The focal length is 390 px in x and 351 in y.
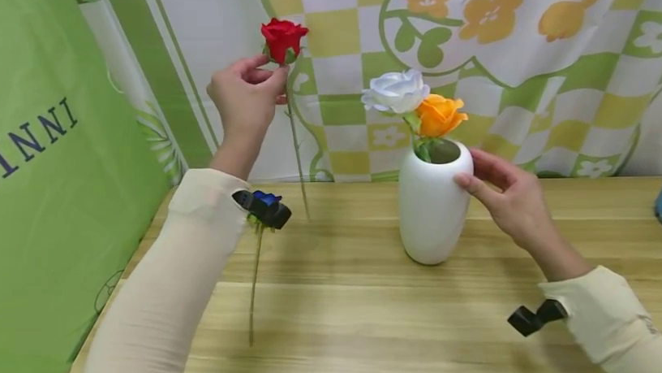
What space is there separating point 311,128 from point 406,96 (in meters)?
0.279

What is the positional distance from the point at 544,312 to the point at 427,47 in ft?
1.248

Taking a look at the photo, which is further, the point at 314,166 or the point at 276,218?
the point at 314,166

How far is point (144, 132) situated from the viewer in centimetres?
72.5

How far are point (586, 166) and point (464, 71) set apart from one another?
330 mm

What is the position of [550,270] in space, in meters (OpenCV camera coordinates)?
(0.234, 0.098, 0.435)

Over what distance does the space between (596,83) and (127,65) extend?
763 mm

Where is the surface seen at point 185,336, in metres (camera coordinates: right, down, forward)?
(-0.131, 0.148, 0.365)

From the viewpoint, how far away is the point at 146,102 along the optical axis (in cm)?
69.6

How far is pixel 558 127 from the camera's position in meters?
0.666

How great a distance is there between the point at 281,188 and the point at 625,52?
622mm

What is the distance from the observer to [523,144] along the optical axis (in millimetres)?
646

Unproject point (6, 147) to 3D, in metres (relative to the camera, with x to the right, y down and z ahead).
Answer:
(-0.381, -0.050, 0.446)

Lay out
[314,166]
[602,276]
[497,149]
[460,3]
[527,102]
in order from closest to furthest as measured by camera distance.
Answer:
[602,276], [460,3], [527,102], [497,149], [314,166]

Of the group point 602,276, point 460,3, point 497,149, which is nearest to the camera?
point 602,276

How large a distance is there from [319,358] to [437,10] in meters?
0.536

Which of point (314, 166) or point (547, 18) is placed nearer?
point (547, 18)

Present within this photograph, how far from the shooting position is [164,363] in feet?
1.136

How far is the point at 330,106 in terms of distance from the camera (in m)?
0.626

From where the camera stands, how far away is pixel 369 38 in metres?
0.536

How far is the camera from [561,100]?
0.622 meters

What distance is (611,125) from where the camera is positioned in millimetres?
644

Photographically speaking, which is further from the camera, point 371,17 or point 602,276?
point 371,17
